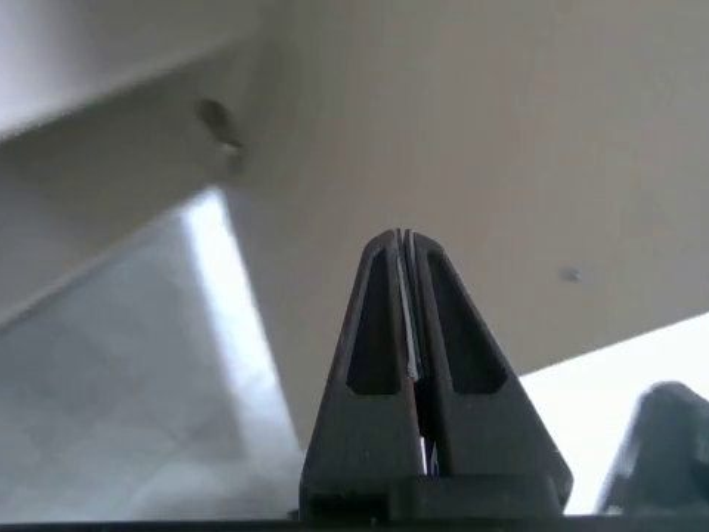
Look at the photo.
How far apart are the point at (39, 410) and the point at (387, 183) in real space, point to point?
About 52 cm.
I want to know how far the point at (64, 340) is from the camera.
About 65 cm.
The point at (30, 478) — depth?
About 58 cm.
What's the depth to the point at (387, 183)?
About 56 cm.
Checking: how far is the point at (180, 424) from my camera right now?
About 67 cm.
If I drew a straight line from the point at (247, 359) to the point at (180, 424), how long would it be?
About 13 cm.
